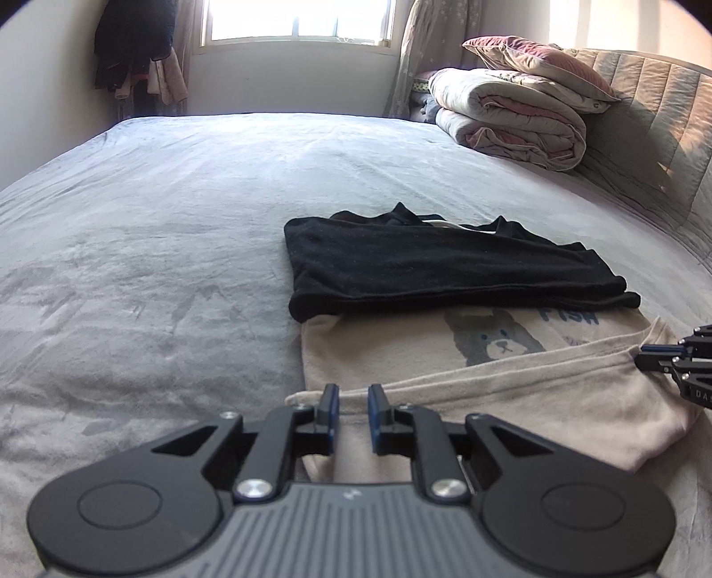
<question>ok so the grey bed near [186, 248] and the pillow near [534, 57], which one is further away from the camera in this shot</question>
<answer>the pillow</answer>
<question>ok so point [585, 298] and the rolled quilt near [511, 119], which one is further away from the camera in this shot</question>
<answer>the rolled quilt near [511, 119]</answer>
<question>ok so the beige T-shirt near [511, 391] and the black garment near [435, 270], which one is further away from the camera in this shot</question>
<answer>the black garment</answer>
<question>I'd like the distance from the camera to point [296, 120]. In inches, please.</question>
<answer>41.2 in</answer>
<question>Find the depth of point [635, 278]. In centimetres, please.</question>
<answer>37.3 cm</answer>
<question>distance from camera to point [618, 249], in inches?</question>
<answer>17.6 in</answer>
